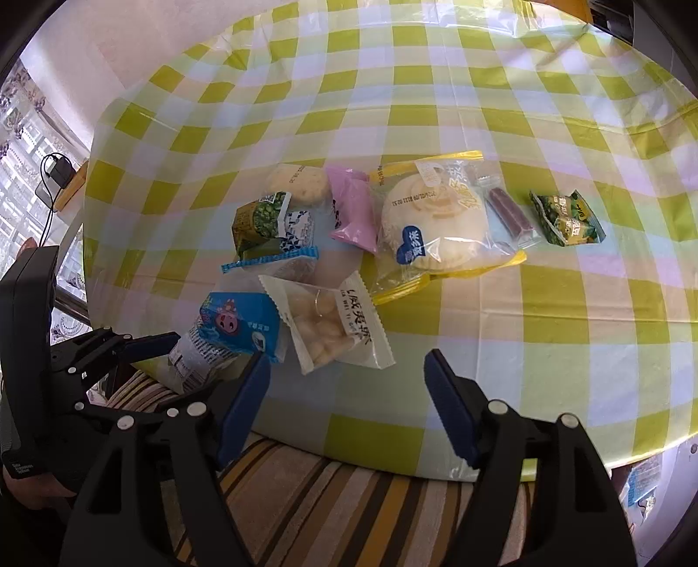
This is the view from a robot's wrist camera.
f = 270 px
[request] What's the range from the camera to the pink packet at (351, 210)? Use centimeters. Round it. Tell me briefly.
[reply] 18 cm or so.
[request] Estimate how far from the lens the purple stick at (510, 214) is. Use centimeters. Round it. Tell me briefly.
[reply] Looks like 16 cm.
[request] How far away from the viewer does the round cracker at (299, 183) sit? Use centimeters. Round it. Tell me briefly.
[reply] 21 cm or so.
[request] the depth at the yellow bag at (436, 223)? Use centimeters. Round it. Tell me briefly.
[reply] The yellow bag at (436, 223) sits about 14 cm away.
